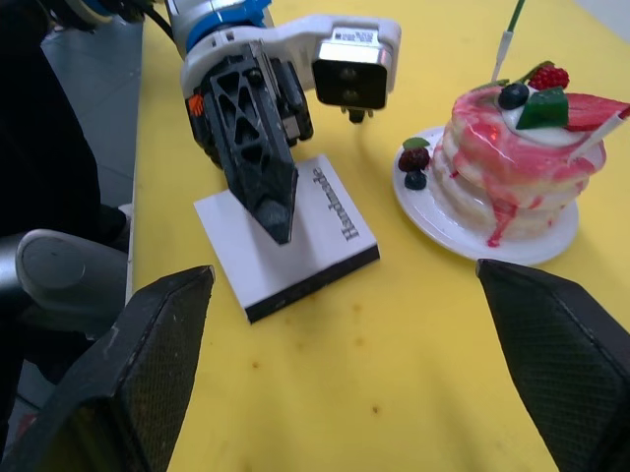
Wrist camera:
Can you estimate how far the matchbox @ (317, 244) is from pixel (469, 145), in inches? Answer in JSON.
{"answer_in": 3.9}
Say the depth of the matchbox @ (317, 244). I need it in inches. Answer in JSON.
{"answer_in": 8.4}
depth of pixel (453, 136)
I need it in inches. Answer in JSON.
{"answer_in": 8.6}
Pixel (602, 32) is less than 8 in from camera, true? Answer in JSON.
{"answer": false}
